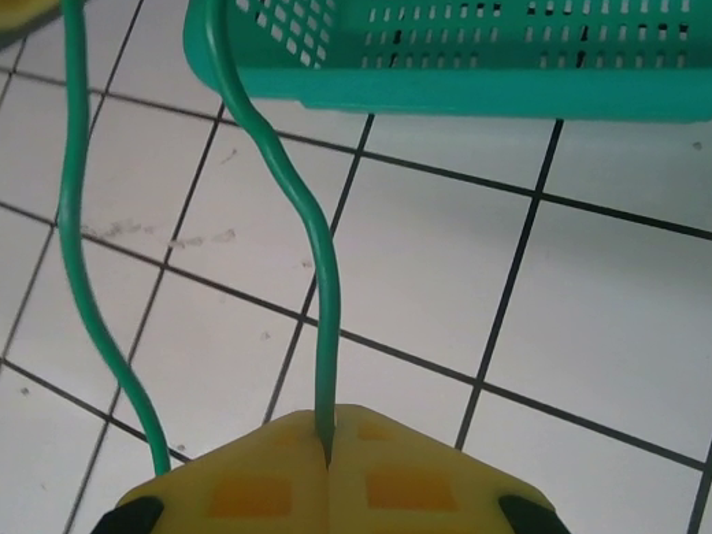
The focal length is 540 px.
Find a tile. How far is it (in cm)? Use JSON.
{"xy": [625, 315], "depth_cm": 25.2}
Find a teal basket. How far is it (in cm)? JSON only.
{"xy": [533, 11], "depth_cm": 29.2}
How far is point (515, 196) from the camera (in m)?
0.28
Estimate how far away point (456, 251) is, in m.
0.28
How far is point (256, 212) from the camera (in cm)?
32.7
